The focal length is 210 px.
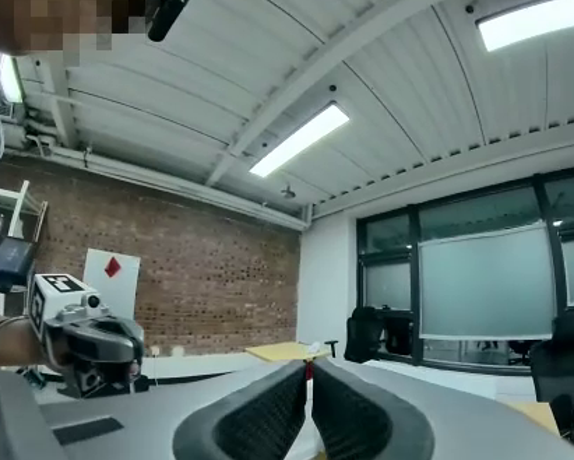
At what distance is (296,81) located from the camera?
4.598ft

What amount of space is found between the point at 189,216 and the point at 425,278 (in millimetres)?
3369

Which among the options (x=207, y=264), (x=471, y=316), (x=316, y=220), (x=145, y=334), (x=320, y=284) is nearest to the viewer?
(x=471, y=316)

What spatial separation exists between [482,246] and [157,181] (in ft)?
13.227

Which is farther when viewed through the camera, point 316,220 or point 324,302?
point 316,220

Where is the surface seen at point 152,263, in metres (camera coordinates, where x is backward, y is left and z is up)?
(-2.533, 1.743, -0.394)

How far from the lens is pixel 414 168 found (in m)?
2.450

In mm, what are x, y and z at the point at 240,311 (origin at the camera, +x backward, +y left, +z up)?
(-3107, 730, -1231)

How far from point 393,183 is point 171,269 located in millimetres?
3202

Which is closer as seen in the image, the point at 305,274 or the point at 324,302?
the point at 324,302

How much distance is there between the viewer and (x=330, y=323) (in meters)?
3.060

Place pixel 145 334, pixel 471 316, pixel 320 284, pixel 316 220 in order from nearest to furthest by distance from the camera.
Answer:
pixel 471 316, pixel 145 334, pixel 320 284, pixel 316 220

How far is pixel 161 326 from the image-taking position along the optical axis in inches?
93.99

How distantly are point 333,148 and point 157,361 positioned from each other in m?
3.373

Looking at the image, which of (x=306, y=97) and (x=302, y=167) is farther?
(x=302, y=167)

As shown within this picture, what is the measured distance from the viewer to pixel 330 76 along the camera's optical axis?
1.514 metres

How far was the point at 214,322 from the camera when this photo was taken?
2.819 meters

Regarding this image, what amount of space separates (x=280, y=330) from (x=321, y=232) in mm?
1877

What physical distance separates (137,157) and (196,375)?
3032 millimetres

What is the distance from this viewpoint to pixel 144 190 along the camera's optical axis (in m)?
2.654

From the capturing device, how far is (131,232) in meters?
2.451

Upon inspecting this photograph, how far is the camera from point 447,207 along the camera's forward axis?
94.88 inches

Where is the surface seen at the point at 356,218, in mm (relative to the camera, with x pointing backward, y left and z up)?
(-3478, -1177, 205)
